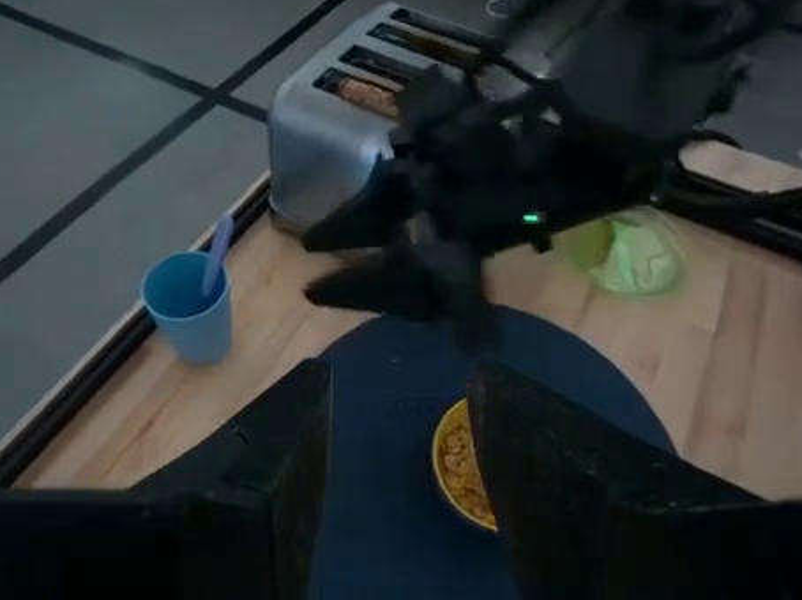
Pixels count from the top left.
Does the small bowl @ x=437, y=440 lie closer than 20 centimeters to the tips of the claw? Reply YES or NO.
NO
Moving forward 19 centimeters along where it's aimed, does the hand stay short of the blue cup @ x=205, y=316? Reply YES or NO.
YES
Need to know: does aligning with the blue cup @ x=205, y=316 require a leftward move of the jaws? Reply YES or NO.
YES
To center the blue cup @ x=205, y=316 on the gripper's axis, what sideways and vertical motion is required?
14.6 centimeters left; 14.2 centimeters down
